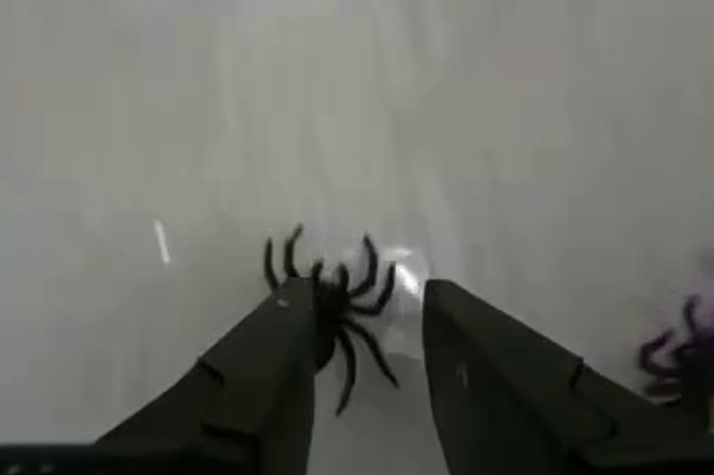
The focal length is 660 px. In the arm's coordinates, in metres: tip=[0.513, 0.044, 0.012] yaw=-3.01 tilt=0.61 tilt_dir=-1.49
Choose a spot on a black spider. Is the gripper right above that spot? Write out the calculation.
Black spider: pixel (333, 304)
Going straight down, the gripper lands at: (366, 314)
Offset right in the image ≈ -0.007 m
Offset up in the image ≈ 0.002 m
Image right, in the arm's axes = (cos(yaw), sin(yaw)) = (cos(-3.01), sin(-3.01)) = (-0.991, -0.131)
Image up, in the arm's axes = (-sin(yaw), cos(yaw)) = (0.131, -0.991)
Move = offset right × image right + offset up × image up = -0.007 × (-0.991, -0.131) + 0.002 × (0.131, -0.991) = (0.007, -0.001) m
Goal = tip + move = (0.513, 0.044) + (0.007, -0.001) = (0.520, 0.043) m
Distance to move = √(0.007² + (-0.001)²) = 0.007 m
Lined up (within 0.02 m)? 0.007 < 0.02, so yes
